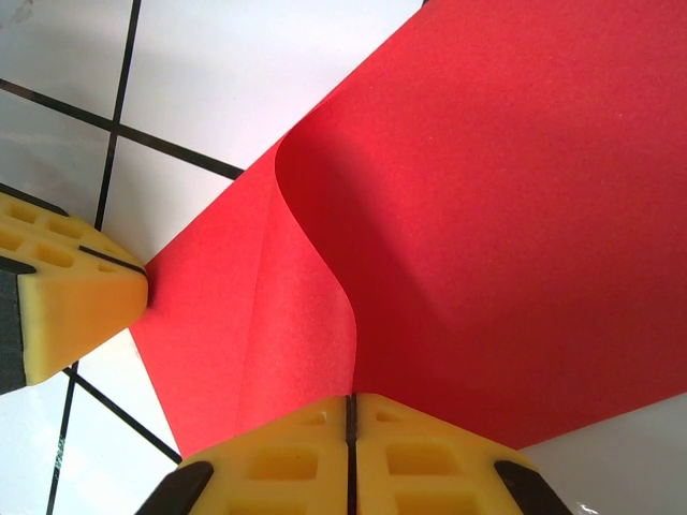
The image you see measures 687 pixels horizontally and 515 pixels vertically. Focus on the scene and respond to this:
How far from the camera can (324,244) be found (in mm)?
108

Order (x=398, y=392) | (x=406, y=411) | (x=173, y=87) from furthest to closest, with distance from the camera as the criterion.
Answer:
(x=173, y=87) → (x=398, y=392) → (x=406, y=411)

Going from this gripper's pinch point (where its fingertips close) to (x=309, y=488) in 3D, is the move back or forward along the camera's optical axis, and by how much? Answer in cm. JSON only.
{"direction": "back", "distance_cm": 3.6}

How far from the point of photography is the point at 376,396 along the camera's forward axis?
0.087 metres

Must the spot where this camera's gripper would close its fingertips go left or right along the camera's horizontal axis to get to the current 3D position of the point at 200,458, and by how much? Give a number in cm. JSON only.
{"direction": "left", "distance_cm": 2.4}

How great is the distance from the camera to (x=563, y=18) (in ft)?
0.277

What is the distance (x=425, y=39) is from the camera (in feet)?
0.318

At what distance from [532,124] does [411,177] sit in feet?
0.091

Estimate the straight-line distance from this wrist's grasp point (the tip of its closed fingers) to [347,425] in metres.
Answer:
0.019

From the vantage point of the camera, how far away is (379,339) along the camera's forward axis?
0.104 meters

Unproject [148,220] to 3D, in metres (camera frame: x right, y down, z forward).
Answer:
(-0.066, -0.014, 0.144)

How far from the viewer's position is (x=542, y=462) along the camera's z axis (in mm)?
93

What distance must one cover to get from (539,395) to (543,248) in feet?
0.105

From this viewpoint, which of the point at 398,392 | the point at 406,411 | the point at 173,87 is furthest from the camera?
the point at 173,87

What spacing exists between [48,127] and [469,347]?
175mm

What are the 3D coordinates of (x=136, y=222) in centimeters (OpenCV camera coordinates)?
(-7.2, -1.4, 14.6)

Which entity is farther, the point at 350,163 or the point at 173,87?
the point at 173,87

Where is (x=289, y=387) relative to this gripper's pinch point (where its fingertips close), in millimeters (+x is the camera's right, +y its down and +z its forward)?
(-16, -2, 16)

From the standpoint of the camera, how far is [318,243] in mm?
109

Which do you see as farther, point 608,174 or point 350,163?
point 350,163

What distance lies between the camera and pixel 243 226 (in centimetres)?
12.5

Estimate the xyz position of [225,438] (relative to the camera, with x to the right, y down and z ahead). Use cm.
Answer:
(-3.8, 5.7, 13.6)

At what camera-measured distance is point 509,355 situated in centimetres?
9.3

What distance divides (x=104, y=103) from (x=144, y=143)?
2.5 centimetres

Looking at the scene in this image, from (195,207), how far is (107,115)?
0.053m

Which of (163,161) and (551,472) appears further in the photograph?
(163,161)
